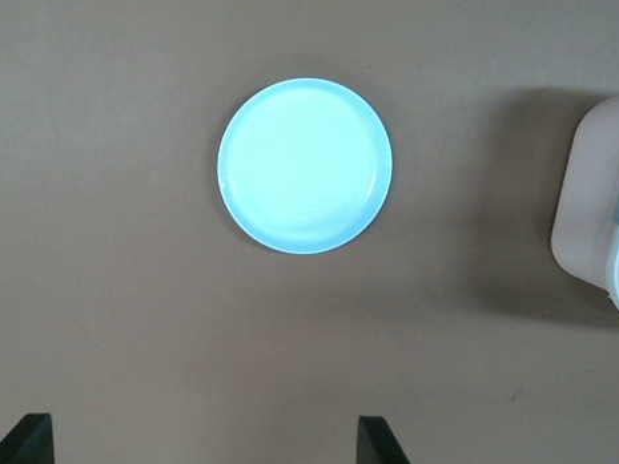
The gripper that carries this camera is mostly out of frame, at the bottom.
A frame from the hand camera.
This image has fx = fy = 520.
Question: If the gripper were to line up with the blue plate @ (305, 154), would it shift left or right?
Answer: Right.

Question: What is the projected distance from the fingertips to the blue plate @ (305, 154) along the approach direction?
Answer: 40.9 cm.

